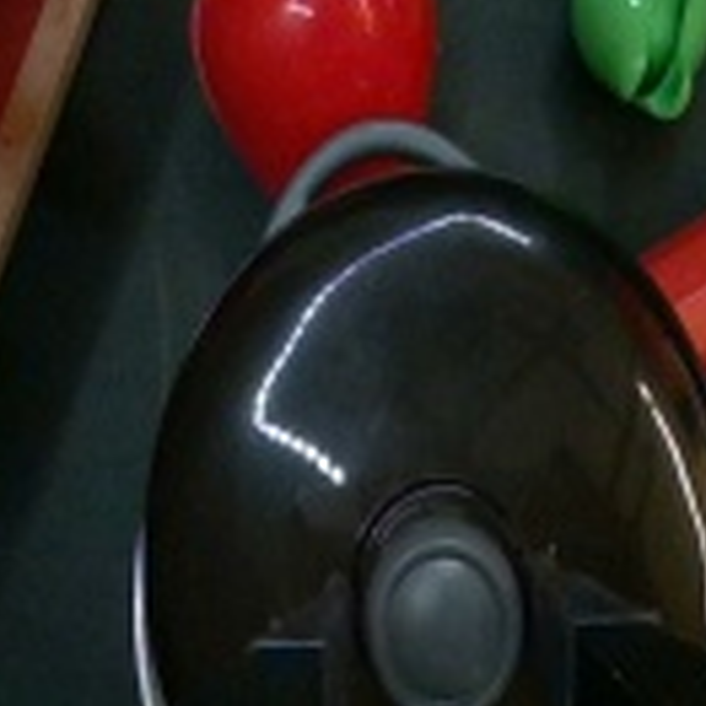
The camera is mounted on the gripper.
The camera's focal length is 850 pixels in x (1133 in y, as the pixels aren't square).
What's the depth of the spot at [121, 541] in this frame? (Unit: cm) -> approximately 21.9 cm
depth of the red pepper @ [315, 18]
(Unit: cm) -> approximately 17.9 cm
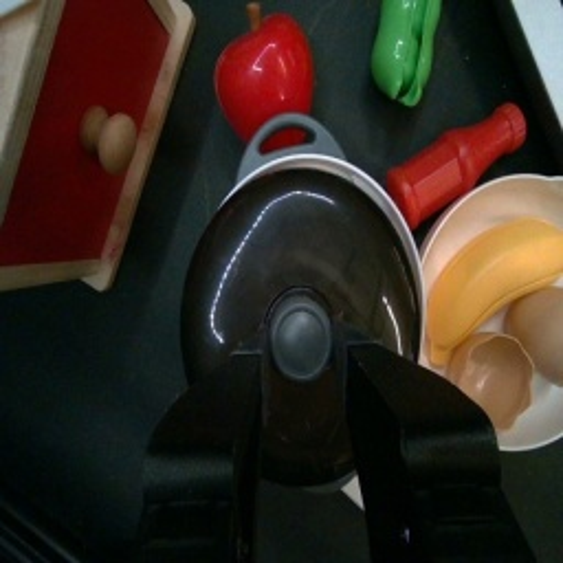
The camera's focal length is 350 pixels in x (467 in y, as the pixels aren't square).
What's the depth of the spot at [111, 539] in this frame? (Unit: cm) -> approximately 24.7 cm
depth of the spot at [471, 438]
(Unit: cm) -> approximately 7.2 cm
